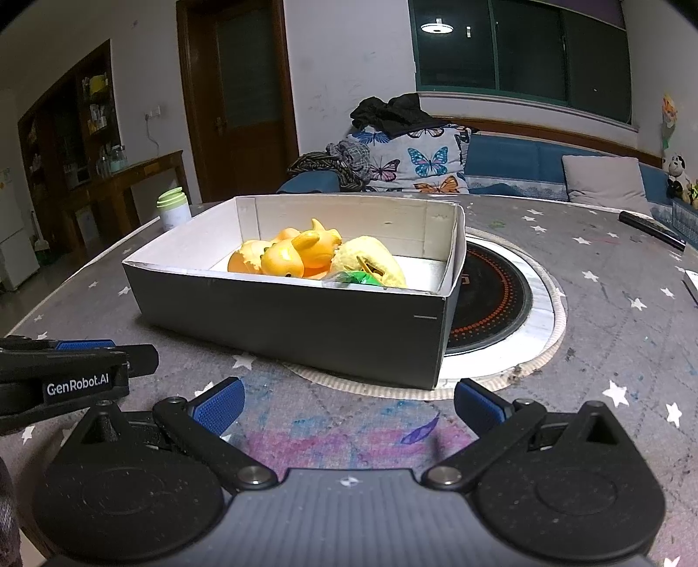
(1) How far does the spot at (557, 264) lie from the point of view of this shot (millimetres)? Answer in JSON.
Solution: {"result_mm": 325}
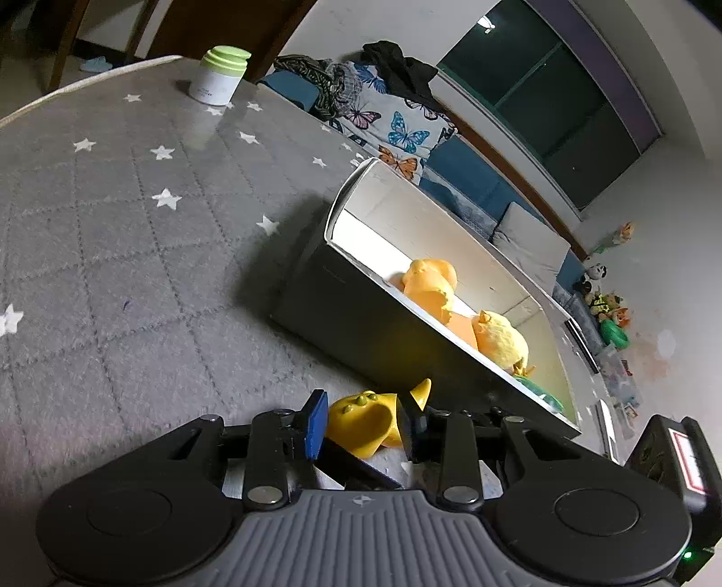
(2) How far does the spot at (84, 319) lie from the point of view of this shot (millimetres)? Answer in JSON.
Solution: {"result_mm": 129}
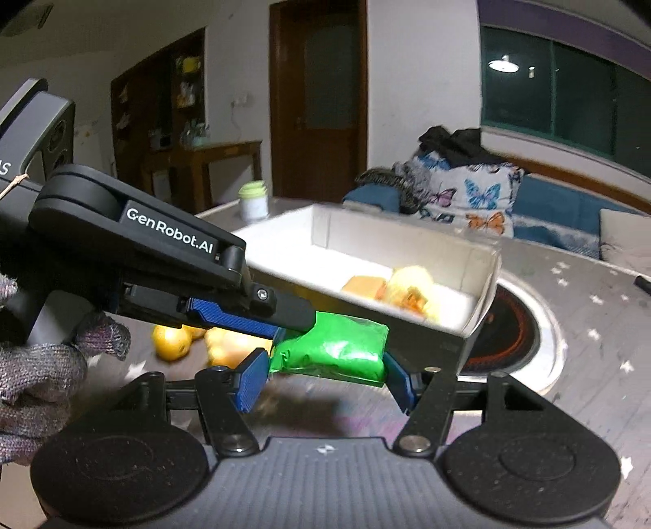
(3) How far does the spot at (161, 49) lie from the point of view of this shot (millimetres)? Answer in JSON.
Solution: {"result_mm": 2294}
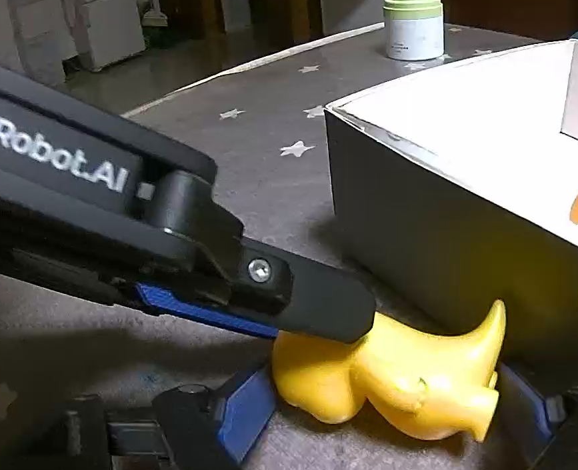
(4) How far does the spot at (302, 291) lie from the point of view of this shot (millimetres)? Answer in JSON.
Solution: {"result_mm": 116}
